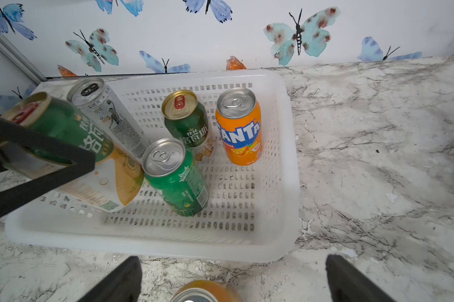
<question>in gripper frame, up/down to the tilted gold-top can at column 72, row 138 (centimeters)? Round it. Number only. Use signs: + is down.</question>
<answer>-4</answer>
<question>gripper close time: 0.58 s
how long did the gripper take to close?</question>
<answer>0.58 s</answer>
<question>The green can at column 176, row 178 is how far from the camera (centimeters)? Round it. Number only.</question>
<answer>22</answer>
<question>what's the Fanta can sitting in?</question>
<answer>It's in a plastic basket with small holes in it.</answer>
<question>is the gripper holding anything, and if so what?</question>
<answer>a large, tilted drink can</answer>
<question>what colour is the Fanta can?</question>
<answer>The Fanta can is mostly orange with some blue.</answer>
